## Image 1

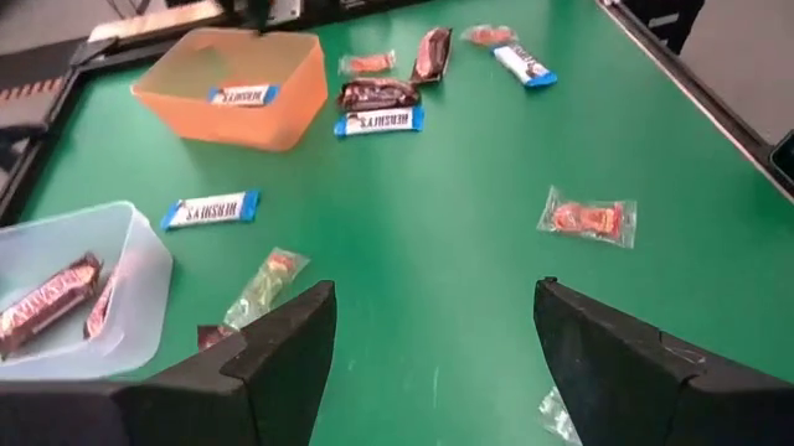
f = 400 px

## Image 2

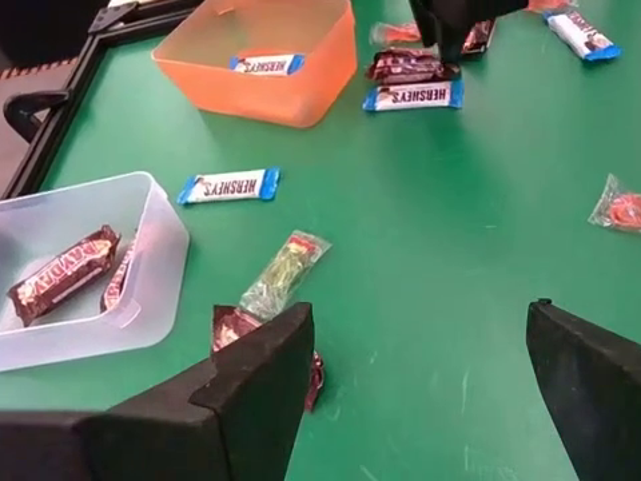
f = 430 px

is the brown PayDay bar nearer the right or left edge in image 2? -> left
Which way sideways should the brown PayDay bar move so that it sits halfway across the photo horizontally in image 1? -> right
